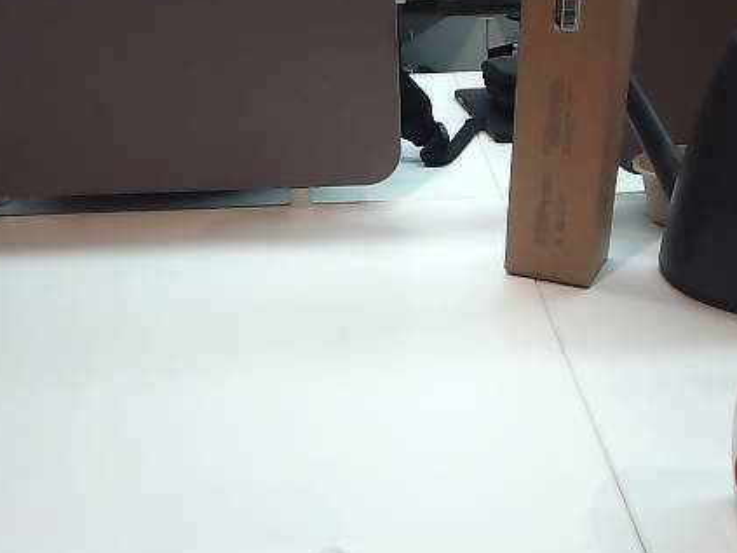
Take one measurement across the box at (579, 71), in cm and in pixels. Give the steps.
Physical span ≈ 7.5 cm
Endpoints: (520, 65), (627, 77)
Span in pixels = sqrt((627 - 520)^2 + (77 - 65)^2) = 108 px
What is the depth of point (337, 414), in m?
0.451
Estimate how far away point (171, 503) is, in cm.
38.4
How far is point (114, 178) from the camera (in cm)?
76.7
